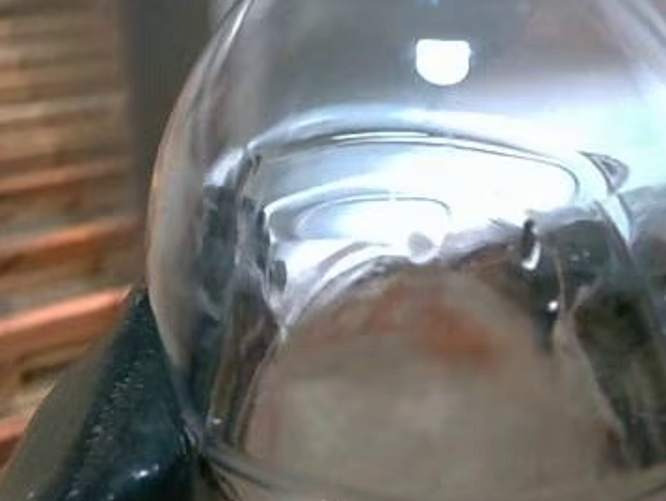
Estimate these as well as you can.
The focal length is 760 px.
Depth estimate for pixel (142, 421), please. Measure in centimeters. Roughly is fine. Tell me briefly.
Roughly 6 cm from the viewpoint.

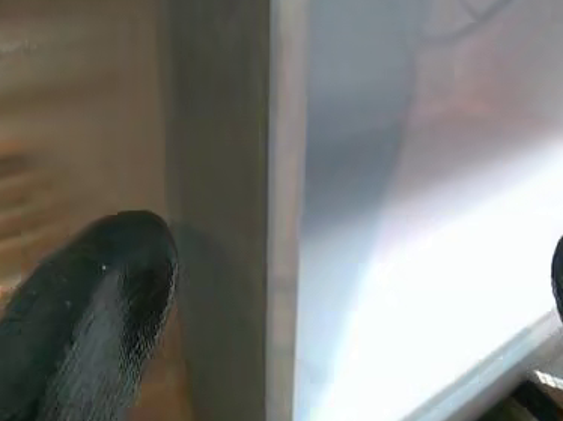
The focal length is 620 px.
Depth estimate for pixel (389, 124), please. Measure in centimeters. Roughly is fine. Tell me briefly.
Roughly 46 cm from the viewpoint.

